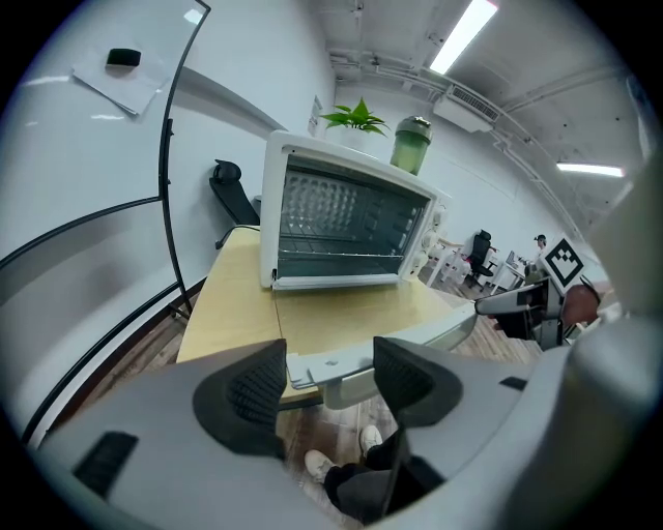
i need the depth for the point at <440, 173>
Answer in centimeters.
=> 245.3 cm.
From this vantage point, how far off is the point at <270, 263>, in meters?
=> 0.260 m.
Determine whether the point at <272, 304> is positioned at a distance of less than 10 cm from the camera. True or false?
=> False.
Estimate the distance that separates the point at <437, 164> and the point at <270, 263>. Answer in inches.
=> 143.0 in.
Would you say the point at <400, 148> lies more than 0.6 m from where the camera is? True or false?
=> False.
